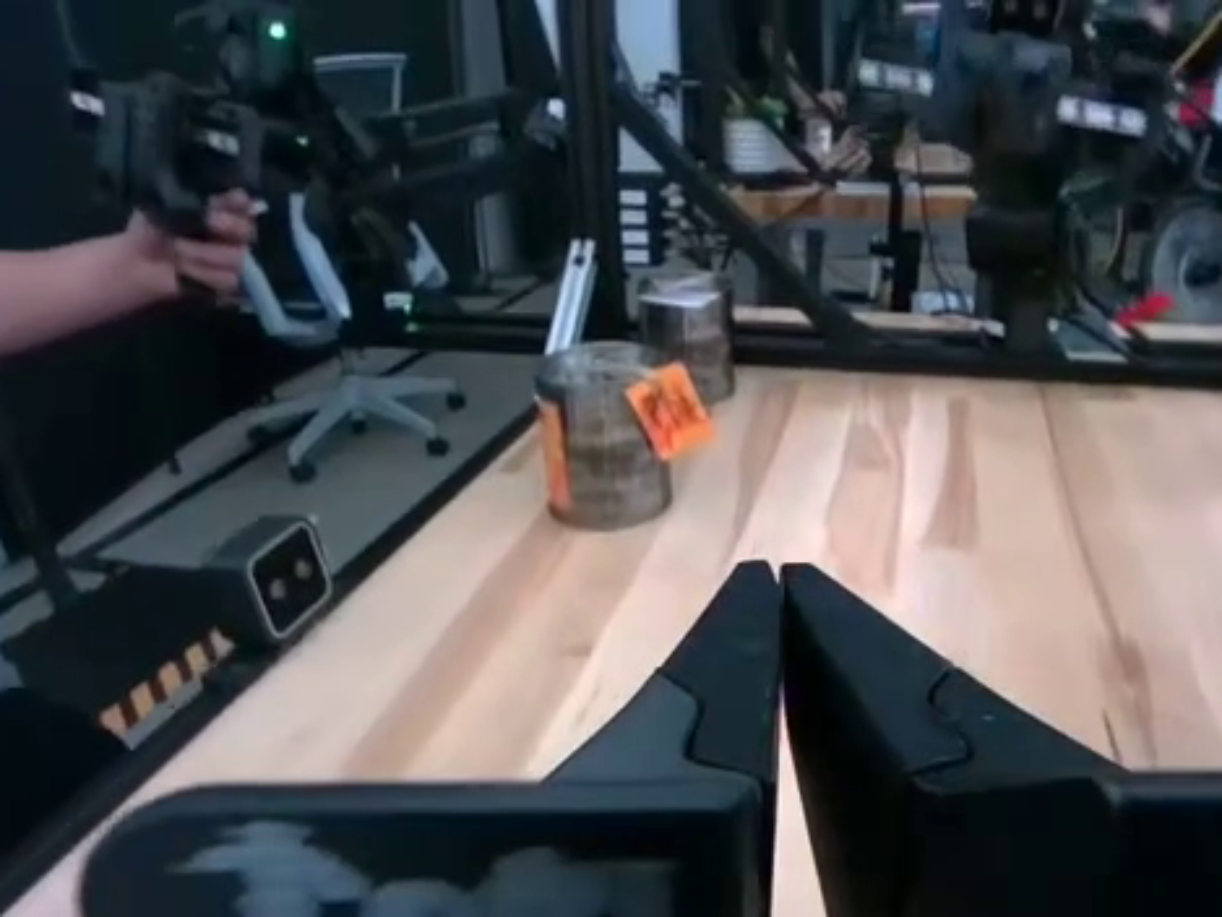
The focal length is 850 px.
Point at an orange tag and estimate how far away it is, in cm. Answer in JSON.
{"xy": [660, 394], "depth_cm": 47.0}
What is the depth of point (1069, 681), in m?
0.37
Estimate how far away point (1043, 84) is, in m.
0.49
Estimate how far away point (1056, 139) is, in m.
0.50
